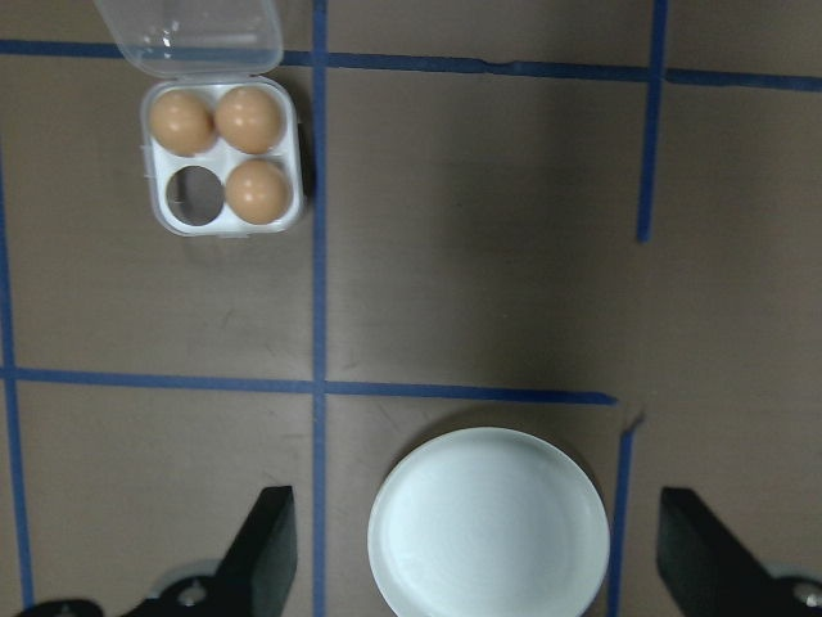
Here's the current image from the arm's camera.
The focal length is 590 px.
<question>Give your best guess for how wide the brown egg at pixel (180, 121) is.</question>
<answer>Somewhere near 3.7 cm.</answer>
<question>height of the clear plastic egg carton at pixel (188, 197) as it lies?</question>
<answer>Its top is 3.3 cm up.</answer>
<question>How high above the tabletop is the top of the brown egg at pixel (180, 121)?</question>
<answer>It reaches 6.0 cm.</answer>
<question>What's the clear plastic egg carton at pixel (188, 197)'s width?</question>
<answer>Something like 10.3 cm.</answer>
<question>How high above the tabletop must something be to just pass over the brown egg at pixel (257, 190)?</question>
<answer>It reaches 5.8 cm.</answer>
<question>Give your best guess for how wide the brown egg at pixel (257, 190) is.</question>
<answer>About 4.1 cm, judging by the image.</answer>
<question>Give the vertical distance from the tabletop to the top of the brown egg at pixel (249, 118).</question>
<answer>It reaches 6.0 cm.</answer>
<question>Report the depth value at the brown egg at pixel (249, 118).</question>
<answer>Estimated at 37.1 cm.</answer>
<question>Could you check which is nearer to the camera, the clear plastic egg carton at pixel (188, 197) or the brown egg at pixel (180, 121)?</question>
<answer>Closer: the brown egg</answer>
